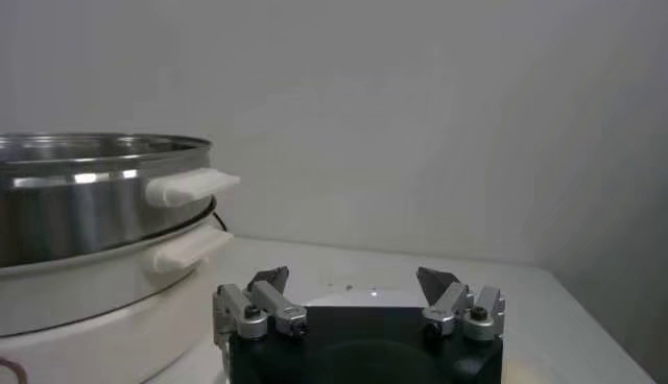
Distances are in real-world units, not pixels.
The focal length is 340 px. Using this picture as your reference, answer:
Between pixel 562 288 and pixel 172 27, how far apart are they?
86.8 cm

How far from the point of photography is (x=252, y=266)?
0.550 metres

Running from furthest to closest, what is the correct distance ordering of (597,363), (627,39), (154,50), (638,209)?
(154,50)
(638,209)
(627,39)
(597,363)

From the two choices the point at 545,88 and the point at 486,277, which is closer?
the point at 545,88

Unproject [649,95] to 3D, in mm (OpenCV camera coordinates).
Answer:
(462, -145, 503)

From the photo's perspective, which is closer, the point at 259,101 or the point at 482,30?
the point at 482,30

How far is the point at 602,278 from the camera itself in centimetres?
57.7

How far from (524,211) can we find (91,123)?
89.6cm

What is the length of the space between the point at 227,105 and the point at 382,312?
0.603 meters

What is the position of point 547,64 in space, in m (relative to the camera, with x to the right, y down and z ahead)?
(0.322, -0.199, 0.521)

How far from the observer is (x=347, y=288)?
1.714 ft

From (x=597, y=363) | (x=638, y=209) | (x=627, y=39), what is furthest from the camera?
(x=638, y=209)

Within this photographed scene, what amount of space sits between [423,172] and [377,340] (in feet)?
1.611

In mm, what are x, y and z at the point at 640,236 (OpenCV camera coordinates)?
(491, 70, 549)

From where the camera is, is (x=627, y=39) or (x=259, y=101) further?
(x=259, y=101)

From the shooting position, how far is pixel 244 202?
69.9cm

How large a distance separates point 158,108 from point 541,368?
2.574ft

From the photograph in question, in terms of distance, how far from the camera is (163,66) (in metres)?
0.682

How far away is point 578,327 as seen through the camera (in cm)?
49.7

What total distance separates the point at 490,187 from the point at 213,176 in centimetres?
46.1

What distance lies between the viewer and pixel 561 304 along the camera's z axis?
0.558 meters

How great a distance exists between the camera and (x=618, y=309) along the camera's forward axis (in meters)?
0.585

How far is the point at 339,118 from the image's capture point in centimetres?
61.7
